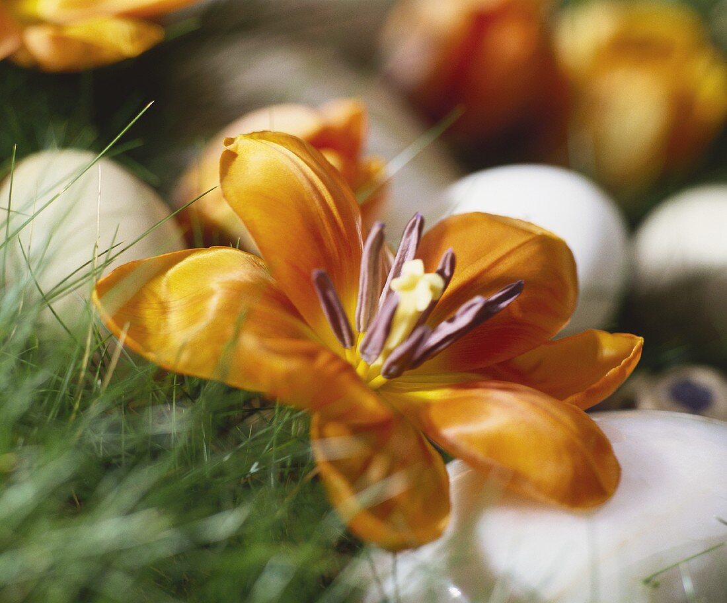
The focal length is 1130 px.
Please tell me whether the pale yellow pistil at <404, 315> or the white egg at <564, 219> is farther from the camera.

The white egg is more distant.

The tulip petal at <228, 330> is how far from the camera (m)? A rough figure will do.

I'd estimate 0.20 meters.

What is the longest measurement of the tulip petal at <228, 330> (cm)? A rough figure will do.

About 5 centimeters, I think.

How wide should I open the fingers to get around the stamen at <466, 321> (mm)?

Just about 5 millimeters.

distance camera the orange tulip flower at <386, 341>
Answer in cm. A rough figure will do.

Roughly 21 centimeters from the viewpoint.

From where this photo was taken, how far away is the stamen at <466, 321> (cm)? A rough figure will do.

Looks like 21 centimeters.

